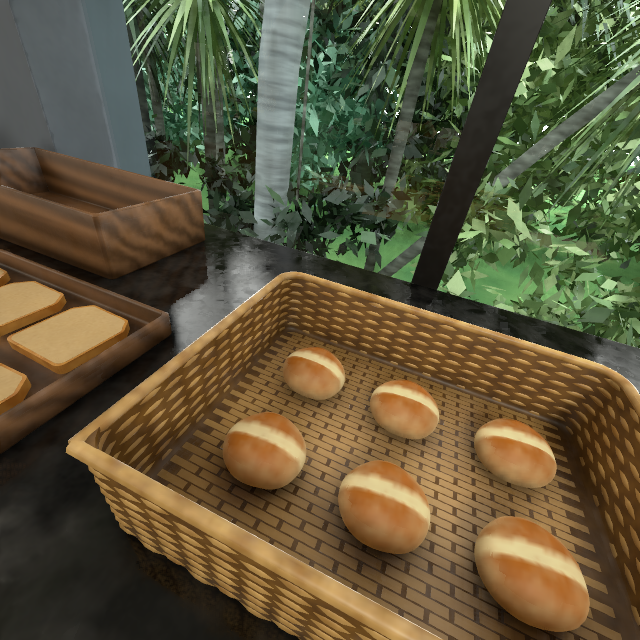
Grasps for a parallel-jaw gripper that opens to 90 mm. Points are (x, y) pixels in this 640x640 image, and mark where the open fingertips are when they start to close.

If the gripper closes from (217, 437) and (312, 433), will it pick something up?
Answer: No

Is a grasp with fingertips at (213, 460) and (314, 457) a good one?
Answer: Yes

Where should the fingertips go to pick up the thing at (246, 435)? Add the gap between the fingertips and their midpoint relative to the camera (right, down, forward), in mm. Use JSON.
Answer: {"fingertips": [[219, 446], [310, 465]], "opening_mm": 86, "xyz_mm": [-50, 124, 281]}

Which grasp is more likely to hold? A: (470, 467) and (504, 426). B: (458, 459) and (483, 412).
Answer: A

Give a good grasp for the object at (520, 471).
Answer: [[467, 429], [555, 497]]

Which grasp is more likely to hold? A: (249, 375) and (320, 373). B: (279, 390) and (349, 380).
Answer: B

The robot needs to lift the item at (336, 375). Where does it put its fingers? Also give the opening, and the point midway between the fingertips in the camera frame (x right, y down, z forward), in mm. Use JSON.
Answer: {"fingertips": [[275, 374], [349, 383]], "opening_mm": 89, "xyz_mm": [-8, 70, 368]}

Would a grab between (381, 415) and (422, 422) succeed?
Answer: No

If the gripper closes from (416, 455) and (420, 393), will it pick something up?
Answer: Yes

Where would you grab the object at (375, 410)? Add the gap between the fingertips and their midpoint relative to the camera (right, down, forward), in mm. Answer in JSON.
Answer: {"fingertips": [[362, 409], [442, 428]], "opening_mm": 88, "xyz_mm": [89, 107, 337]}

